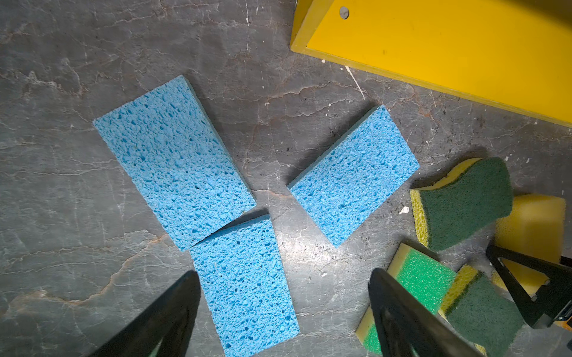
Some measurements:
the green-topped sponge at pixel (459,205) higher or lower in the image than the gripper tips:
higher
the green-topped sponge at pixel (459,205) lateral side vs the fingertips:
right
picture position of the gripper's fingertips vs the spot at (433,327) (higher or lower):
higher
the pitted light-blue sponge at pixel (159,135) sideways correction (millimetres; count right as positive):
-101
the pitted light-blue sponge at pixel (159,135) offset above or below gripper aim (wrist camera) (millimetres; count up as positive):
39
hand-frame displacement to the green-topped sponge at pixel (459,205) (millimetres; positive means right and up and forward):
187, -40, 113
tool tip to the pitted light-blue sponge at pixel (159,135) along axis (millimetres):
94
